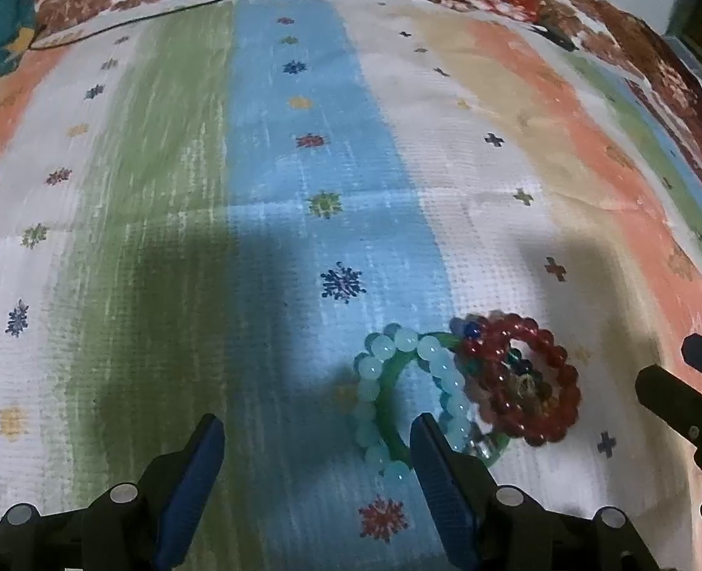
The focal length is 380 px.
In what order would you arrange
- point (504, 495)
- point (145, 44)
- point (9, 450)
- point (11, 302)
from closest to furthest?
point (504, 495)
point (9, 450)
point (11, 302)
point (145, 44)

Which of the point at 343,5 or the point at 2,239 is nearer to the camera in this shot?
the point at 2,239

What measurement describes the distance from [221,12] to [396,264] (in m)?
0.406

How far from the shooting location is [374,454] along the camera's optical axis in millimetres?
157

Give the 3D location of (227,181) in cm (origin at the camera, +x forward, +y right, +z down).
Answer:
(22.2, -7.5, -6.6)

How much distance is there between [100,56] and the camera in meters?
0.296

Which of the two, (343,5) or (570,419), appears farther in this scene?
(343,5)

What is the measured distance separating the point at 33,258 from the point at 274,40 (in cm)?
30.5

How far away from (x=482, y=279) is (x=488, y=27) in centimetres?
48.4

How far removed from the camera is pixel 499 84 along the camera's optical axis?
348 millimetres

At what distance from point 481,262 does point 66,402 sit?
0.779ft

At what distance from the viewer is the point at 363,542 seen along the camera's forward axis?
0.445ft

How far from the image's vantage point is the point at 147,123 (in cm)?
24.2

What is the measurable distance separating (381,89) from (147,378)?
28.3cm

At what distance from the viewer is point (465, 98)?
0.312 meters

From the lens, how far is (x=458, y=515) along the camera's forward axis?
0.071 metres

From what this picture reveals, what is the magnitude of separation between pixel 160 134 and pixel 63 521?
0.258 m

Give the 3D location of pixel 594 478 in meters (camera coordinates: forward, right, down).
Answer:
(0.161, 0.142, 0.102)

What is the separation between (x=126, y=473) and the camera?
0.425 feet

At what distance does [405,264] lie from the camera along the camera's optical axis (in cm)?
20.7

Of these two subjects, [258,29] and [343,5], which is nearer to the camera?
[258,29]

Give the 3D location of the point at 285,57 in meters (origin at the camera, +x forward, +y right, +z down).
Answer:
(0.308, -0.055, -0.218)

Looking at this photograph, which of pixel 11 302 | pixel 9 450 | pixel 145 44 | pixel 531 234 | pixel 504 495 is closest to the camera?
pixel 504 495
